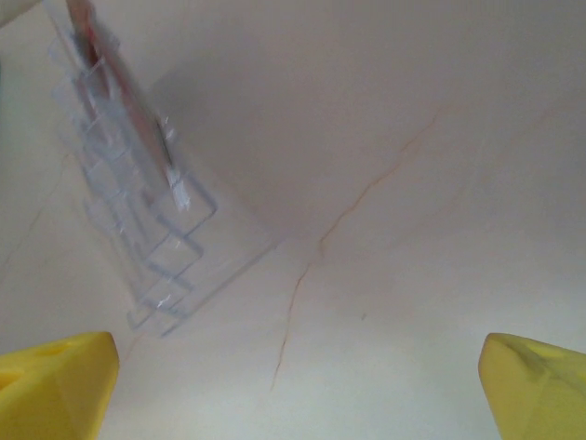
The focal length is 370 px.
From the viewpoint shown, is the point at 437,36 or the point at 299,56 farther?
the point at 299,56

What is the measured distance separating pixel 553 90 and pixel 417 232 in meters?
0.11

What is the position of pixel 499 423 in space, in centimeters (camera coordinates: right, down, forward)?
(5.0, 4.9, 8.7)

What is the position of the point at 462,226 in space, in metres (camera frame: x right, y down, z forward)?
(0.089, 0.003, 0.191)

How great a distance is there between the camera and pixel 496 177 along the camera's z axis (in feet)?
0.63

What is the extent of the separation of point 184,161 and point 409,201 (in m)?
0.17

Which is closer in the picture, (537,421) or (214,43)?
(537,421)

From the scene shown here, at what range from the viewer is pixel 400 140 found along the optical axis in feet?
0.72

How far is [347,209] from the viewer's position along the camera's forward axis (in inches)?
8.53

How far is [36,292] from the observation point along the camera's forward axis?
11.32 inches

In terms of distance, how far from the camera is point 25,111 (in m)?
0.38

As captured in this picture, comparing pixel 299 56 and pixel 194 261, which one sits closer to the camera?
pixel 194 261

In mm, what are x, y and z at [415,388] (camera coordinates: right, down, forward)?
(59, 81, 175)

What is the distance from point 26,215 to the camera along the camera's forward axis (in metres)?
0.32

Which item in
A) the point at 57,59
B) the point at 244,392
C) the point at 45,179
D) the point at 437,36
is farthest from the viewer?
the point at 57,59

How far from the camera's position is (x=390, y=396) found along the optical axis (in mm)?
177

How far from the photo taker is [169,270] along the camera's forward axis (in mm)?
248

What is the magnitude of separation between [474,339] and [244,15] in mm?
294

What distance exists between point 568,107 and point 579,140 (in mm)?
20

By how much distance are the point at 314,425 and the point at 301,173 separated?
144 millimetres

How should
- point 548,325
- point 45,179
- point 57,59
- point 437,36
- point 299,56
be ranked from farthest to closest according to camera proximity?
point 57,59
point 45,179
point 299,56
point 437,36
point 548,325

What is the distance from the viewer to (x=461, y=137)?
8.12 inches

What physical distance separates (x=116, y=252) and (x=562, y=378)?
272 mm
